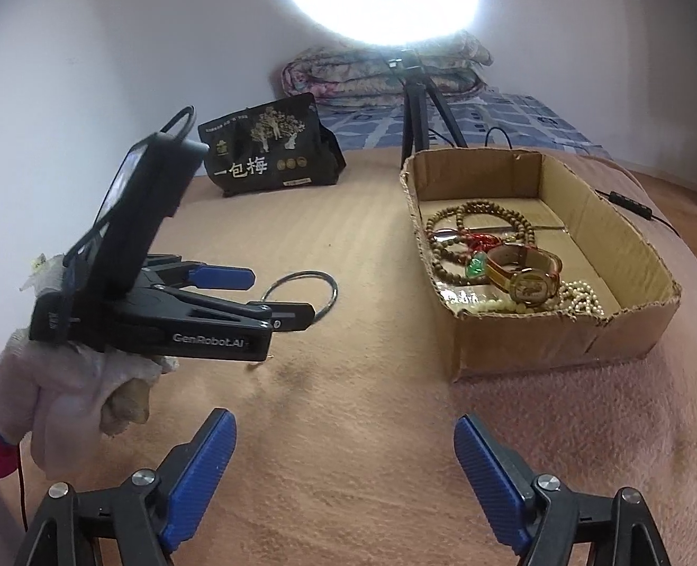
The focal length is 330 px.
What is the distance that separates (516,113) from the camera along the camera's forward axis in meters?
0.85

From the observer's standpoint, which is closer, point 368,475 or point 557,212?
point 368,475

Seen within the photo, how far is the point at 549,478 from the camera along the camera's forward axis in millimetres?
61

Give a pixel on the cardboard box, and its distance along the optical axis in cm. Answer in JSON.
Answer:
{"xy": [619, 326], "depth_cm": 12.9}

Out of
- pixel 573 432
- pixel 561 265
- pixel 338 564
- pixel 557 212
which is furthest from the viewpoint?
pixel 557 212

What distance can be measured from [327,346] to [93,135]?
67.6 cm

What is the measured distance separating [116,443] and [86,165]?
58.4cm

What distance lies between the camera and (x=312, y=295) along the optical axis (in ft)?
0.91

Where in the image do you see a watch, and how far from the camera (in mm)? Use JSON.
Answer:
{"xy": [523, 274], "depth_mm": 198}

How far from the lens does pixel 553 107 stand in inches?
46.96

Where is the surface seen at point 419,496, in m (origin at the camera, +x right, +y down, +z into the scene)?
(0.037, 0.108, 0.137)

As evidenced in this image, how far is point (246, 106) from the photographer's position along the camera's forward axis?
0.94m

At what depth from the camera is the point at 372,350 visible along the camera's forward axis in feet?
0.72

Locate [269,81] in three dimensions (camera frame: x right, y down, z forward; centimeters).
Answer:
(-28.7, -77.0, 103.5)

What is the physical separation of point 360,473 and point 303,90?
1230mm

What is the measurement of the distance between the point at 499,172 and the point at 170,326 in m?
0.36

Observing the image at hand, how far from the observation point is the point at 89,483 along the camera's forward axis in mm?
161

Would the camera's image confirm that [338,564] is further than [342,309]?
No

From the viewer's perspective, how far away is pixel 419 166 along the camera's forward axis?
1.128 ft
